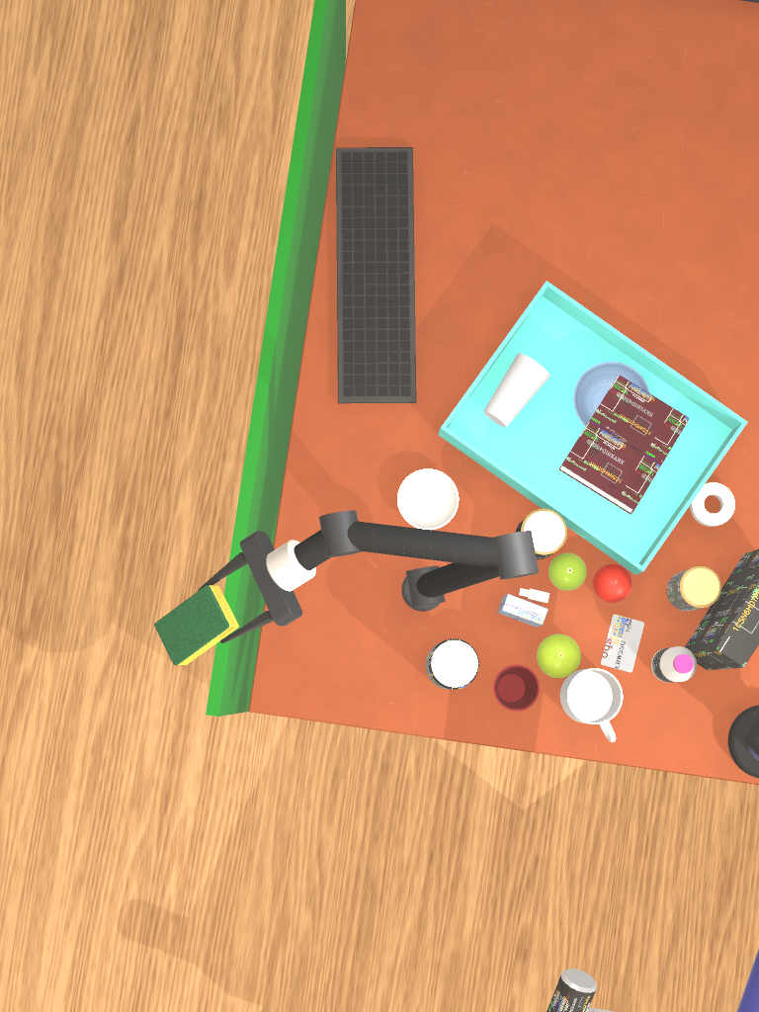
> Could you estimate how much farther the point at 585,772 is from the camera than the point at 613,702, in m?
I'd say 0.81 meters.
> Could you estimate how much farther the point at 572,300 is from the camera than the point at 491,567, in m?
I'd say 0.43 meters.
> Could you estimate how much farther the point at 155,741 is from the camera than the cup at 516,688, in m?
I'd say 0.78 meters.
